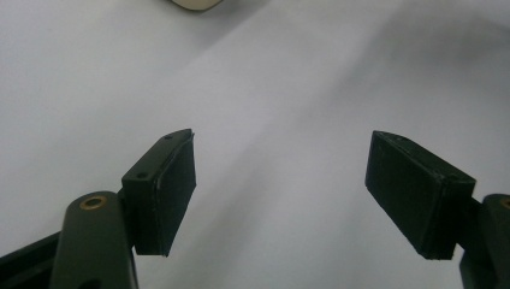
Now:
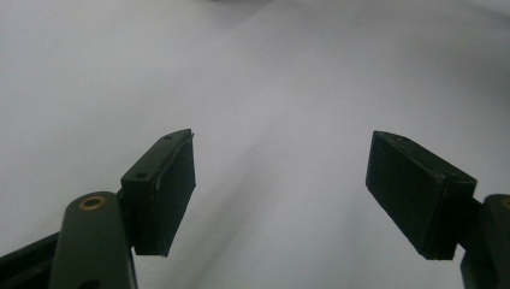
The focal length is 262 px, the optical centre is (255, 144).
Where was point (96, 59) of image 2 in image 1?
[68, 85]
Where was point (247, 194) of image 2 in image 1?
[223, 227]
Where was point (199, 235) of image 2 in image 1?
[171, 275]
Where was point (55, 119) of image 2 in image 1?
[22, 154]
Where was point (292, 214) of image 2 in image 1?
[271, 248]
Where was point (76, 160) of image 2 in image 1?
[43, 198]
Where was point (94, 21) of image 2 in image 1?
[66, 43]
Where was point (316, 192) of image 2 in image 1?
[297, 221]
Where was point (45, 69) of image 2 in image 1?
[12, 98]
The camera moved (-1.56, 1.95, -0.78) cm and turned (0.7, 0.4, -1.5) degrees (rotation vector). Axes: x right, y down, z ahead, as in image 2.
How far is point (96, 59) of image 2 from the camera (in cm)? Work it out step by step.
In image 1: (68, 85)
Lens distortion: small
With the camera's turn undone = (68, 85) rotated by (-0.7, -0.4, 1.5) degrees = (67, 83)
Disparity in x = 67 - 96 = -29 px
Pixels from centre = 67 - 255 = -188 px
Depth = (focal length · move right - pixels from centre · move ahead) / disparity = (262 · (-1.56) - (-188) · (-0.78)) / (-29) = (-408.72 - 146.64) / (-29) = -555.36 / (-29) = 19.2 cm
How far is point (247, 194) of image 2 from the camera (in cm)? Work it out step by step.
In image 1: (223, 227)
Lens distortion: small
With the camera's turn undone = (223, 227) rotated by (-0.7, -0.4, 1.5) degrees = (219, 230)
Disparity in y = 230 - 194 = 36 px
Pixels from centre = 230 - 144 = 86 px
Depth = (focal length · move down - pixels from centre · move ahead) / disparity = (262 · 1.95 - 86 · (-0.78)) / 36 = (510.9 - (-67.08)) / 36 = 577.98 / 36 = 16.1 cm
